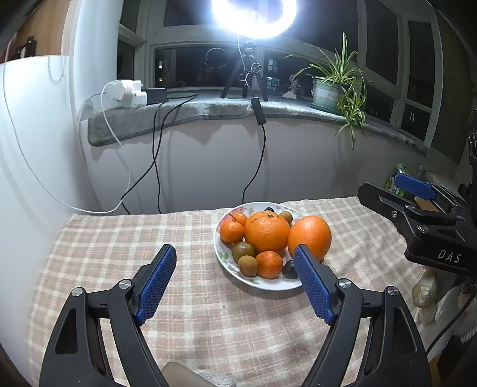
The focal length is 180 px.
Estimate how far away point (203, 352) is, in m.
0.16
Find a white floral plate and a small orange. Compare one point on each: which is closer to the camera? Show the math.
White floral plate: at (222, 249), depth ≈ 25.9 cm
Small orange: at (270, 263), depth ≈ 22.5 cm
Comparison: 22.5 < 25.9
Closer: small orange
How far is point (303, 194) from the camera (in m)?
0.60
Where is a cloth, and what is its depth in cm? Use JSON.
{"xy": [216, 323], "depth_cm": 19.2}
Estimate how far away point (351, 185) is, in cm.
62.5
